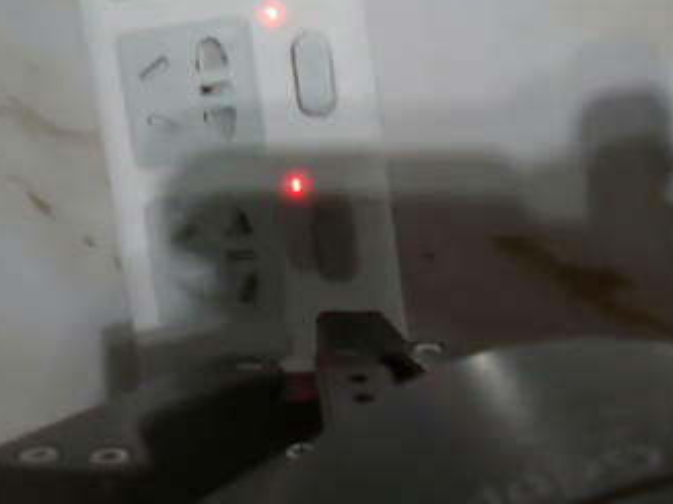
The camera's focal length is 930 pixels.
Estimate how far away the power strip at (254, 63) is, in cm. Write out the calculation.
Actual size ≈ 6.8 cm
Endpoints: (97, 89), (367, 45)
Apparent size = √((367 - 97)² + (89 - 45)²) = 274 px
Distance = focal length · actual size / apparent size = 930 · 6.8 / 274 = 23.1 cm
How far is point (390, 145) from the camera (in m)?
0.259
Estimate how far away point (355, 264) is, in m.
0.234
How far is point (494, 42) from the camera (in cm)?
25.4
